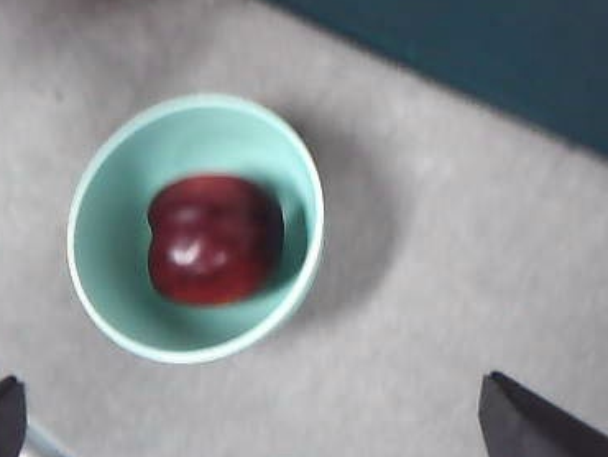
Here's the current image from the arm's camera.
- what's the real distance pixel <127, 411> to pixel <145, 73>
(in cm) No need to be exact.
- Somewhere around 19 centimeters.
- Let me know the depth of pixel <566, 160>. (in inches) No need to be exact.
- I'd say 14 inches.
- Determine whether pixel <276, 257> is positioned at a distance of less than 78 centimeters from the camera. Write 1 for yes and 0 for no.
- 1
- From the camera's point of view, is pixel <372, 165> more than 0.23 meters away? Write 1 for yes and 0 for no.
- 1
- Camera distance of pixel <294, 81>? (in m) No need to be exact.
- Approximately 0.39 meters.
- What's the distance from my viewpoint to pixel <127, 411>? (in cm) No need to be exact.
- It's 36 centimeters away.
